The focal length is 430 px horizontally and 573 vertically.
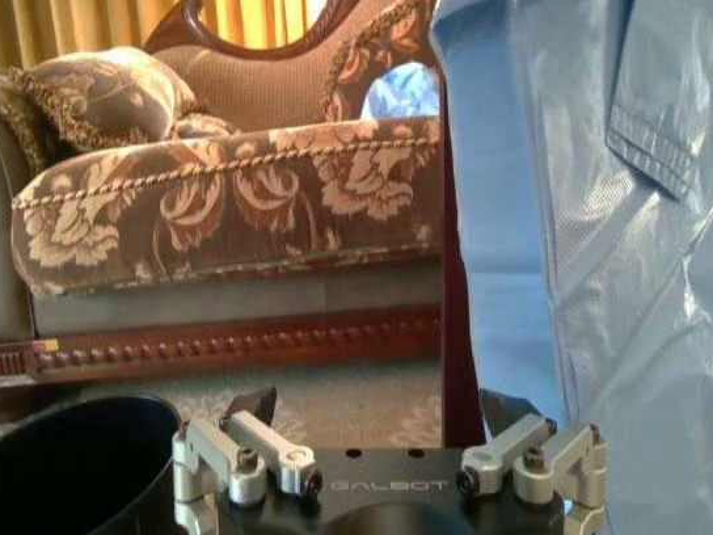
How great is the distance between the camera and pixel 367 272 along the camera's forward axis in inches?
37.70

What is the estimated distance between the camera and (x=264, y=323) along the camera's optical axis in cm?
97.8

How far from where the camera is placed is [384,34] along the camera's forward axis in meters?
1.460

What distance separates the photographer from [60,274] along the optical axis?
2.826 ft

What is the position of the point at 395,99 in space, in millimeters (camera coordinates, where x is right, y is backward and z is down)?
(110, -1213, -362)

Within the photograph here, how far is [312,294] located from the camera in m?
0.970

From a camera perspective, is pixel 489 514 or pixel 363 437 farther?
pixel 363 437

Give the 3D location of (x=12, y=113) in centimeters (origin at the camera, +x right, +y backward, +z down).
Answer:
(-75.7, -91.6, -25.4)

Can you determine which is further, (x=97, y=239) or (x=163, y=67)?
(x=163, y=67)

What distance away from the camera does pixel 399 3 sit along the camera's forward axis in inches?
58.60

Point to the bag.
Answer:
(598,199)

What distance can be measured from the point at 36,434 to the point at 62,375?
588mm

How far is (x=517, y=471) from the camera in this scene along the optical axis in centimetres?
14.0

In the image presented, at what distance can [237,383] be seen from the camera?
3.392ft

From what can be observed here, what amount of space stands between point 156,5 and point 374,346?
6.866ft

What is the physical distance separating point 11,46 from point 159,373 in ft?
6.956

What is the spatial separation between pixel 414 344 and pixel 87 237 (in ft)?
2.355

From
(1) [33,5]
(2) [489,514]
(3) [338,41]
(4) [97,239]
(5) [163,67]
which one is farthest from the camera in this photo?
(1) [33,5]
